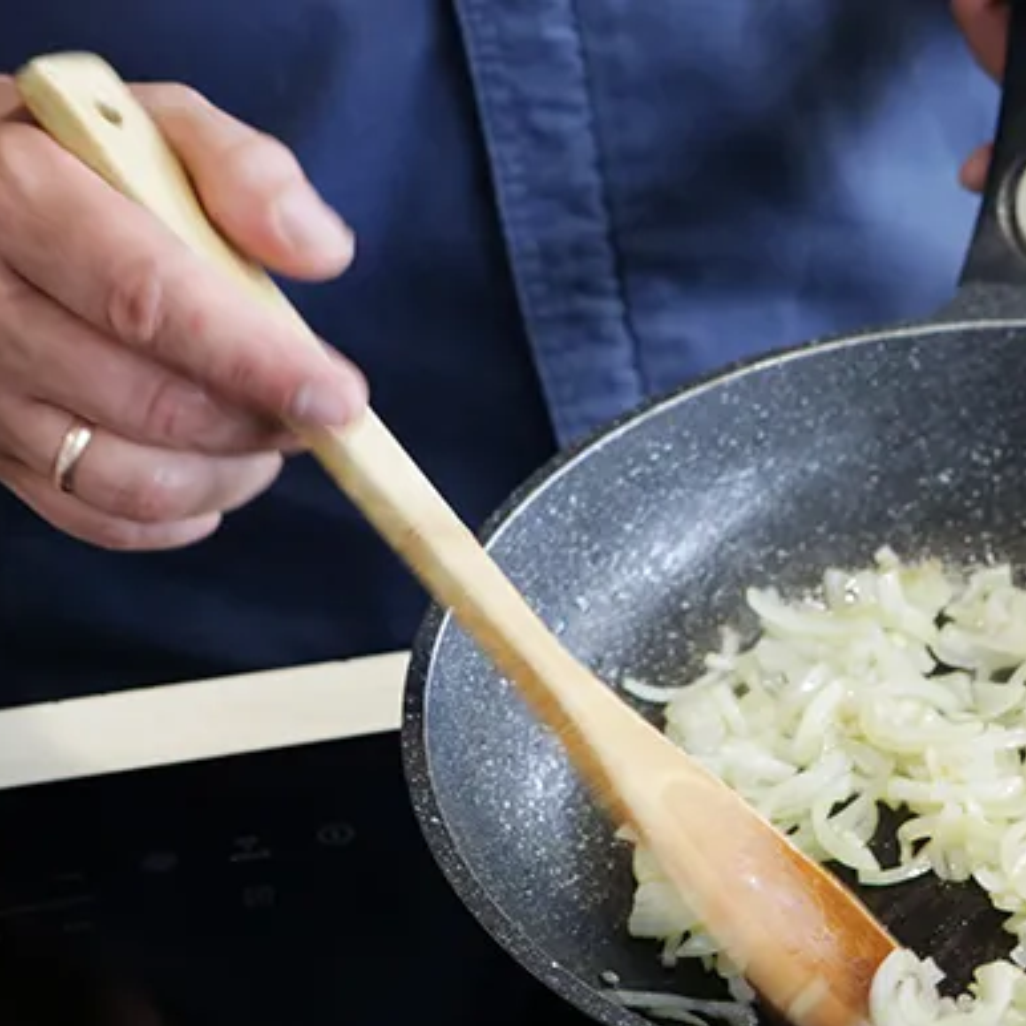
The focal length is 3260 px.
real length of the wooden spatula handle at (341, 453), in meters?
I'd put the wooden spatula handle at (341, 453) at 0.20 meters.

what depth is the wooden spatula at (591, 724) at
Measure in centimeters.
75 centimeters.

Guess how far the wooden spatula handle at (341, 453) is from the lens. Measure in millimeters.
About 723 millimeters.

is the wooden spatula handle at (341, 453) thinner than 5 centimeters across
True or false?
true

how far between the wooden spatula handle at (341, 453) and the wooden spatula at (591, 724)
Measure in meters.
That's roughly 0.08 meters.

